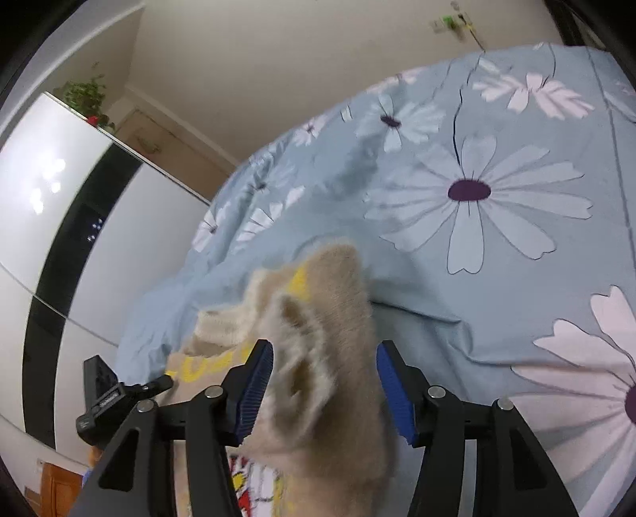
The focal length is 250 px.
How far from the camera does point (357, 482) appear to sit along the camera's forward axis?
94 mm

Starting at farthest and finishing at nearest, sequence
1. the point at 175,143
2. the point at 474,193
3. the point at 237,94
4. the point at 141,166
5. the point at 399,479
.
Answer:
the point at 175,143
the point at 237,94
the point at 141,166
the point at 474,193
the point at 399,479

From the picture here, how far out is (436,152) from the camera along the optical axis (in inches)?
10.20

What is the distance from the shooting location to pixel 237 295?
0.950ft

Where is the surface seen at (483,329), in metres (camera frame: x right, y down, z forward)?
(0.123, 0.039, 0.151)

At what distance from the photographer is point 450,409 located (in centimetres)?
6.2

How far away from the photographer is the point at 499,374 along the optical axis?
0.418 feet

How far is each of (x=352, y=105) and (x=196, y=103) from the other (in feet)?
7.60

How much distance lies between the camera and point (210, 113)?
75.77 inches

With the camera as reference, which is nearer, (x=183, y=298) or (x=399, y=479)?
(x=399, y=479)

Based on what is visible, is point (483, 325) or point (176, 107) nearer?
point (483, 325)

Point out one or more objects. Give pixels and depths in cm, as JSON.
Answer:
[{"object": "sweater", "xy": [338, 318], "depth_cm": 13.3}, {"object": "duvet", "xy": [497, 199], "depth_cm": 18.2}]

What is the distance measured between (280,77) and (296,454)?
6.851 ft

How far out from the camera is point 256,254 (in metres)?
0.28

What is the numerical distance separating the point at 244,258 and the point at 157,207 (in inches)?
50.94

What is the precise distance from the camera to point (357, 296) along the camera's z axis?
140 millimetres

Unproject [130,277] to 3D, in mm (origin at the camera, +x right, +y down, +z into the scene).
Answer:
(-1080, -2, 1079)

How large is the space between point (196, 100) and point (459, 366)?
9.265 feet
